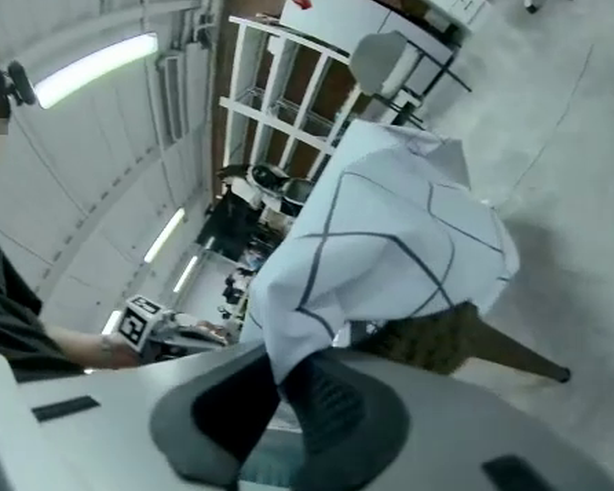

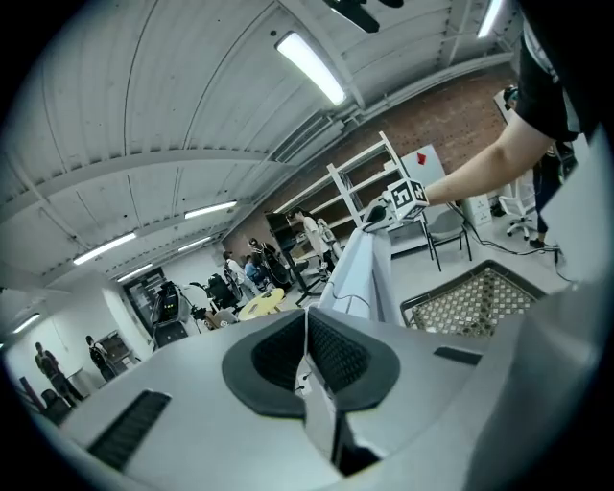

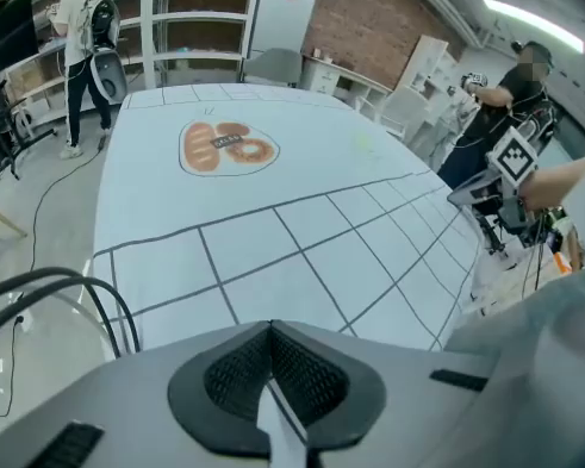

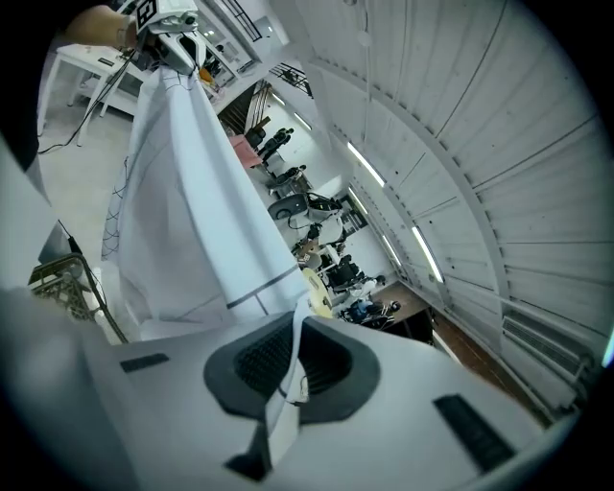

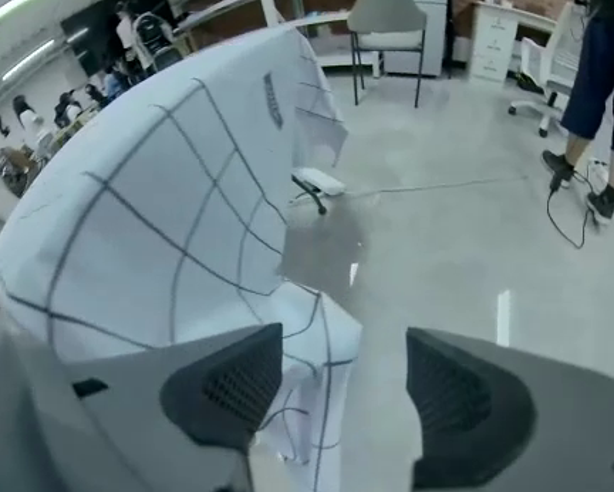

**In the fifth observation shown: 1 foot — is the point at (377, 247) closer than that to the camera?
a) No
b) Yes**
a

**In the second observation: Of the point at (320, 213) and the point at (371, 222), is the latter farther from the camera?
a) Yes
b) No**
b

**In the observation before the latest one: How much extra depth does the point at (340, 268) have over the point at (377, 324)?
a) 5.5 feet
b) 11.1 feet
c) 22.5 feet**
a

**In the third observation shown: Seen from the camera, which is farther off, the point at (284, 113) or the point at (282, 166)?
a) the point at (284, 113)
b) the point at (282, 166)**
a

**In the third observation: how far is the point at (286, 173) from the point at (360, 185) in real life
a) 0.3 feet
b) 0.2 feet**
a

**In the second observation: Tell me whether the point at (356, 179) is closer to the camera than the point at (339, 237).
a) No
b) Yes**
b

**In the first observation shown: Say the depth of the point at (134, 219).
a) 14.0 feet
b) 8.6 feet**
b

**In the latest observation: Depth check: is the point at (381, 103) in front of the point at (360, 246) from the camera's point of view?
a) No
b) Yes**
a

